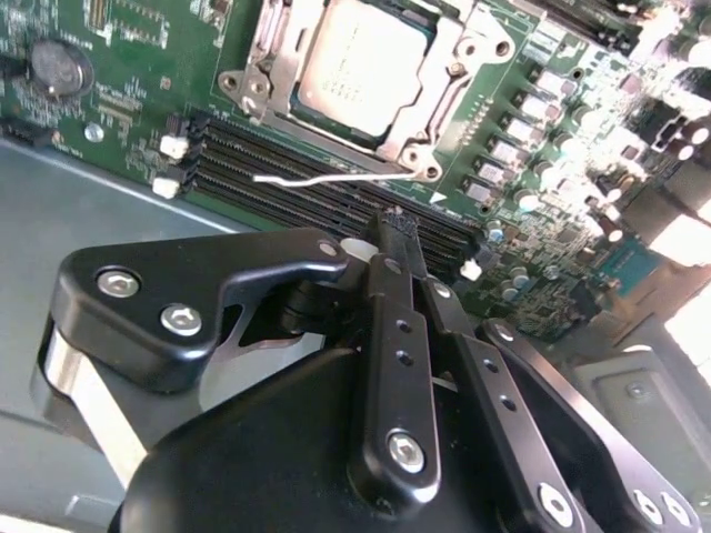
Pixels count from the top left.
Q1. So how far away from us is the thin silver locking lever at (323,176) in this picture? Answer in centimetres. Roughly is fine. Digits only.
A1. 20

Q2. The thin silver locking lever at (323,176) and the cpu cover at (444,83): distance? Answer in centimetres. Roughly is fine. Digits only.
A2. 6

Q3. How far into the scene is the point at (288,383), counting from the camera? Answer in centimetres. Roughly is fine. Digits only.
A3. 7

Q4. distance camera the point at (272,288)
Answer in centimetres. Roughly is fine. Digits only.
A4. 10

